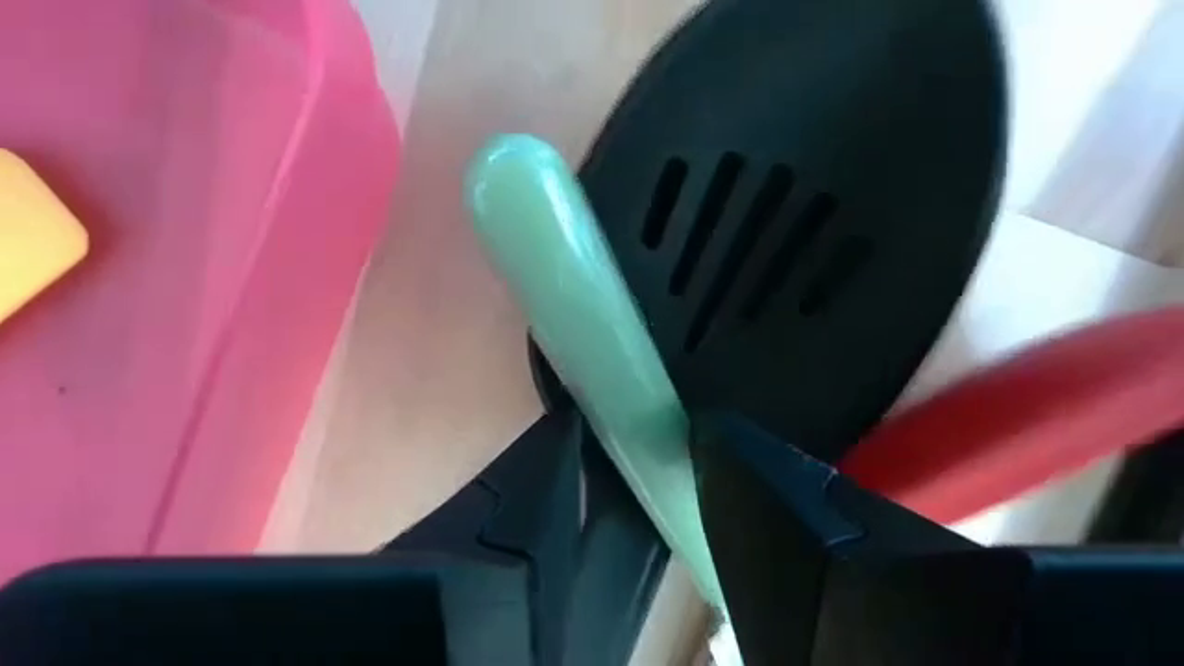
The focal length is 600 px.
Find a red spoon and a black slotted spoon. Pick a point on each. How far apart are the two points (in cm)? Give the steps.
Red spoon: pixel (1079, 398), depth ≈ 9.1 cm
Black slotted spoon: pixel (790, 172), depth ≈ 10.7 cm
Offset in the image plane ≈ 5.5 cm
Depth offset = 10.7 − 9.1 = 1.6 cm
Total distance = √(offset in the image plane² + depth offset²) = √(5.5² + 1.6²) = 5.7 cm
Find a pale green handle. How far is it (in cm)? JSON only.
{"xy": [537, 224], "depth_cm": 8.6}
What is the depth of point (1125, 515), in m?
0.143
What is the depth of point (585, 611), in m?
0.123
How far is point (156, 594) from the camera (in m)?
0.033
